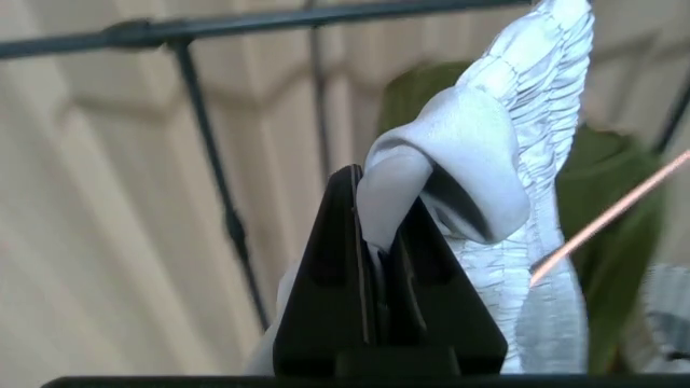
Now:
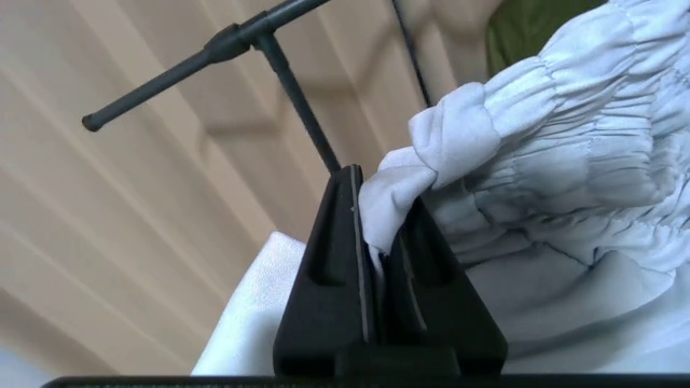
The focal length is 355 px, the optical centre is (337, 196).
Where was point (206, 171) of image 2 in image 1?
[63, 142]
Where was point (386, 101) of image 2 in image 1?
[285, 126]
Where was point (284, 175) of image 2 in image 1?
[161, 168]
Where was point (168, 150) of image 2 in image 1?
[15, 105]
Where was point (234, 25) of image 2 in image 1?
[146, 21]
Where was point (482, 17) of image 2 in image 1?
[384, 82]
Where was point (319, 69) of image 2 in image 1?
[226, 77]
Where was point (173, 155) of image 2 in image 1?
[20, 113]
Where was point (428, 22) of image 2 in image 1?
[339, 71]
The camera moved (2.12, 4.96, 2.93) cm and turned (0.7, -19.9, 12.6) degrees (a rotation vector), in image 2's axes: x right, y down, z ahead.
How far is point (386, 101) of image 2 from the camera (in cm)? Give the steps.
Same point in image 1: (285, 126)
Lens distortion: small
With the camera's turn undone = (285, 126) rotated by (-0.7, 19.9, -12.6) degrees = (395, 130)
Disparity in y = 130 − 101 = 29 px
Pixels from centre = 130 − 196 = -66 px
Depth = (focal length × move down − pixels from centre × move ahead) ÷ disparity = (355 × 4.96 − (-66) × 2.93) ÷ 29 = (1760.8 − (-193.38)) ÷ 29 = 1954.18 ÷ 29 = 67.4 cm
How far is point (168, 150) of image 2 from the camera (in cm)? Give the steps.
Same point in image 1: (15, 105)
Lens distortion: small
With the camera's turn undone = (15, 105) rotated by (-0.7, 19.9, -12.6) degrees = (183, 173)
Disparity in y = 173 − 150 = 23 px
Pixels from centre = 173 − 196 = -23 px
Depth = (focal length × move down − pixels from centre × move ahead) ÷ disparity = (355 × 4.96 − (-23) × 2.93) ÷ 23 = (1760.8 − (-67.39)) ÷ 23 = 1828.19 ÷ 23 = 79.5 cm
